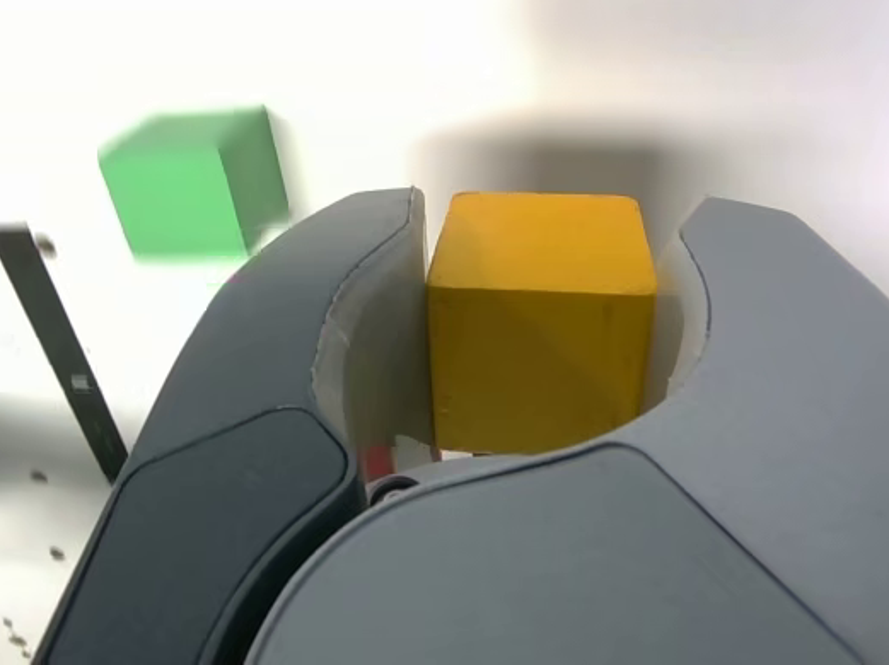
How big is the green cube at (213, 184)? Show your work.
True span ≈ 5.5 cm
Edges: (110, 193), (282, 179)
Span in the image = √((282 − 110)² + (193 − 179)²) = 173 px
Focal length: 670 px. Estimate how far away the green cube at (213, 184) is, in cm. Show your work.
Distance from the camera = focal length × true span ÷ span in the image = 670 × 5.5 ÷ 173 = 21.3 cm
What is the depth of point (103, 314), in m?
0.282
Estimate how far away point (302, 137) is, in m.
0.229
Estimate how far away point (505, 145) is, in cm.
22.1
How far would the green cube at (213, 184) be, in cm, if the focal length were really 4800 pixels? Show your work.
Distance from the camera = focal length × true span ÷ span in the image = 4800 × 5.5 ÷ 173 = 152.6 cm
